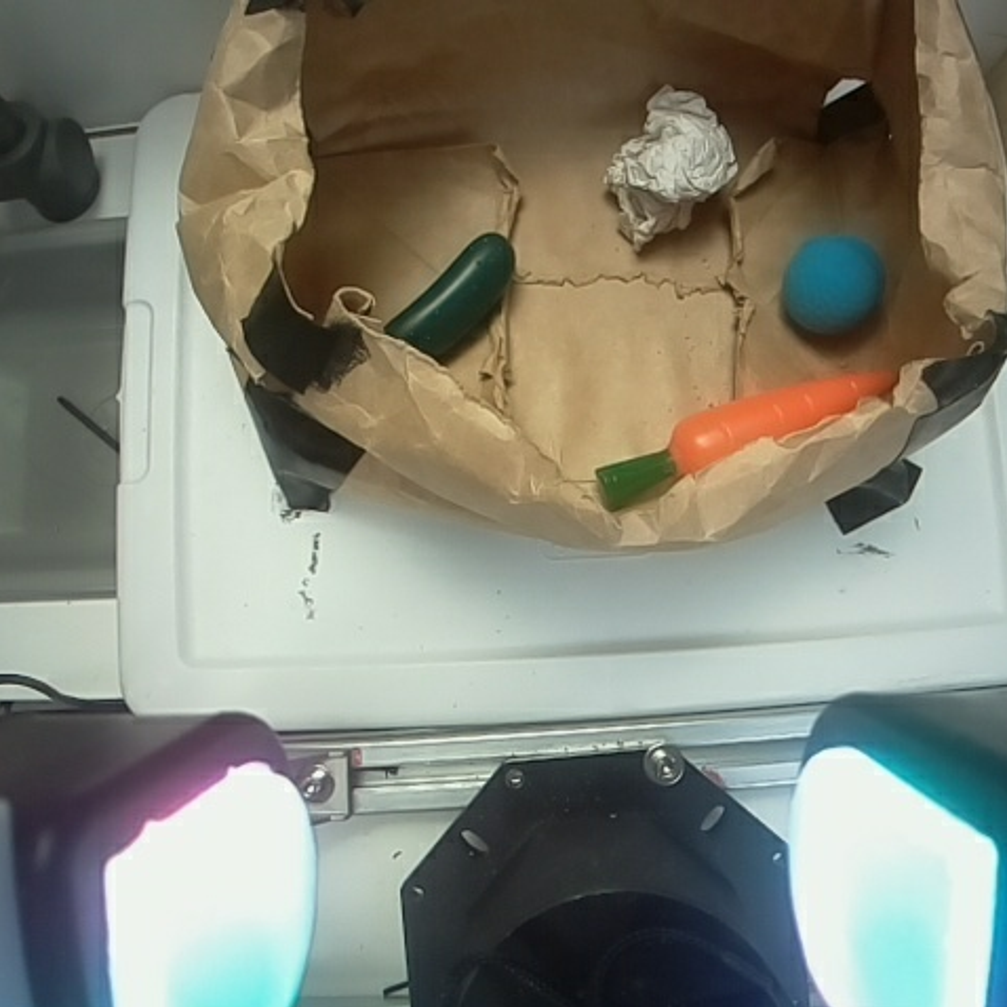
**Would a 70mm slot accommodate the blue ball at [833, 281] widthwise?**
yep

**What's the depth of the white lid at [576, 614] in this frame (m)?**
The range from the camera to the white lid at [576, 614] is 0.286m.

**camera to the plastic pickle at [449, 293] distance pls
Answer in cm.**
Looking through the camera, the plastic pickle at [449, 293] is about 27.5cm away.

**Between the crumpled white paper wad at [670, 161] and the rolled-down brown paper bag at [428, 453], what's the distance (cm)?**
Measured in 3D, the distance from the crumpled white paper wad at [670, 161] to the rolled-down brown paper bag at [428, 453] is 16.6cm.

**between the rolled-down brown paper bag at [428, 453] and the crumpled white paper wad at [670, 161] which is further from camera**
Comparing how far the rolled-down brown paper bag at [428, 453] and the crumpled white paper wad at [670, 161] are from the camera, the farther is the crumpled white paper wad.

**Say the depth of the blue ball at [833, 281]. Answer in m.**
The blue ball at [833, 281] lies at roughly 0.262m from the camera.

